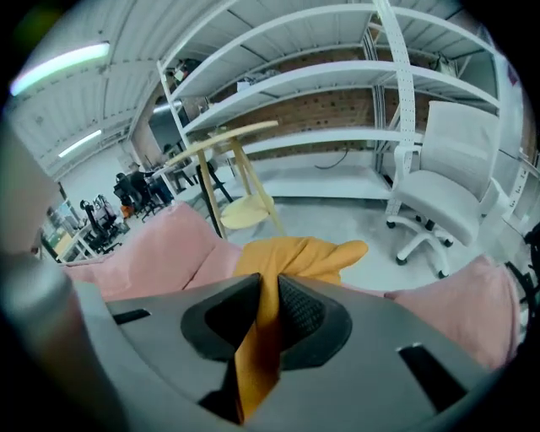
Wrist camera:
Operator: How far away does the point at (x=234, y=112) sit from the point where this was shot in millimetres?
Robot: 1174
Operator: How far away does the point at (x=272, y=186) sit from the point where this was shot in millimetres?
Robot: 1328
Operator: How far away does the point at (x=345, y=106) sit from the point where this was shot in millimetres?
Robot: 936
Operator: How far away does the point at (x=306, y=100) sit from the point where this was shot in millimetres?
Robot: 1046
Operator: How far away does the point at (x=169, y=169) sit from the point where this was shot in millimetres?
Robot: 1983
